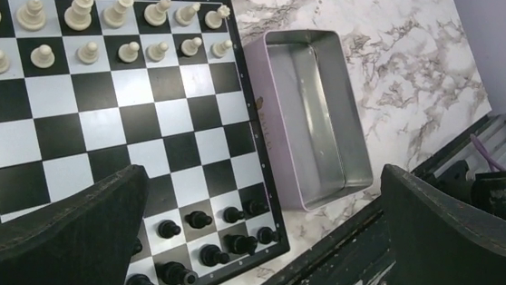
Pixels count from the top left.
1. side-to-side offset of the board seen at (14, 136) from fingertips
Left by 7.3 in
2. What's the lateral misalignment of the black pawn seen at (212, 257) relative to the jaws?
Left by 2.1 in
3. Moving forward 5 in along where it's aimed, does the hand stay short of the black pawn seen at (212, 257)? Reply YES or NO.
NO
4. distance from camera to the board seen at (14, 136)?
11.1 in
